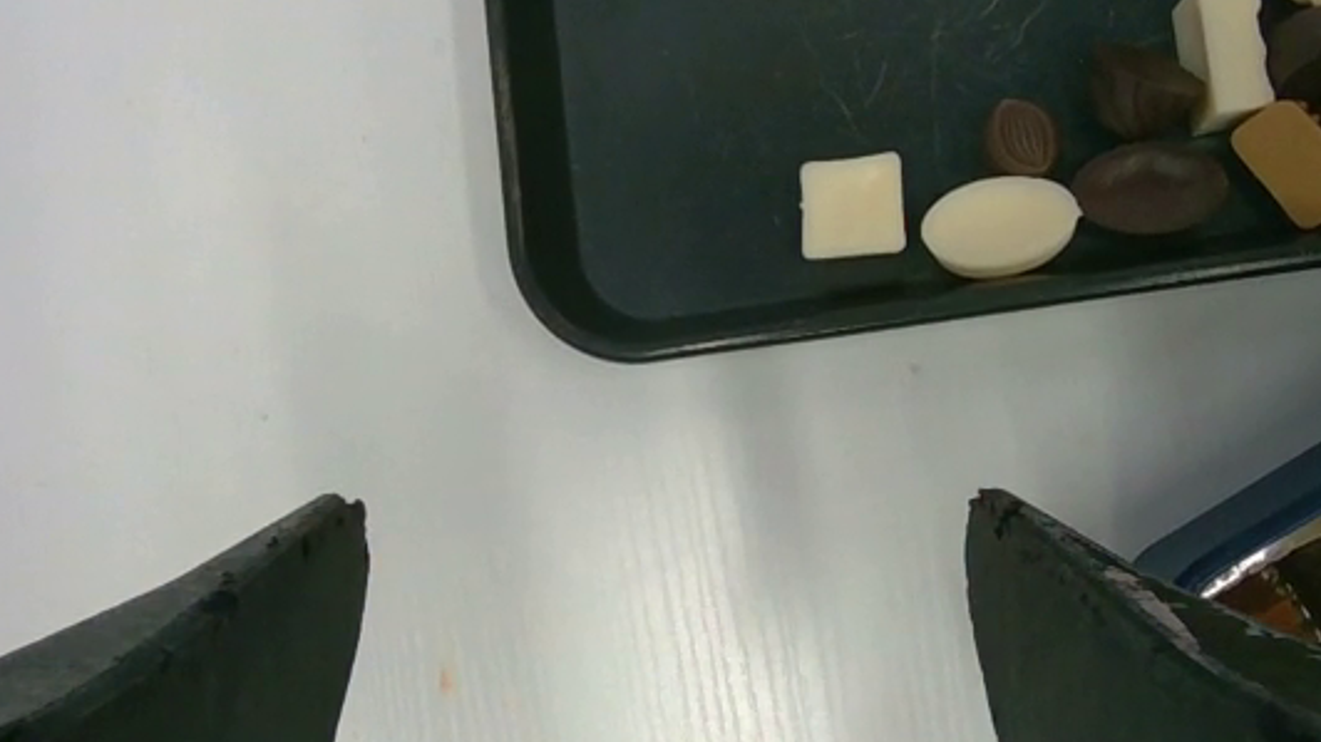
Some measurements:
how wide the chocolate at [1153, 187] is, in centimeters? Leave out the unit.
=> 2.3
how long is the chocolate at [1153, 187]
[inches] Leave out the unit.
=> 1.5
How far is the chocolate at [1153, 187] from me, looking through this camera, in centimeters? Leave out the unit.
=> 27.4
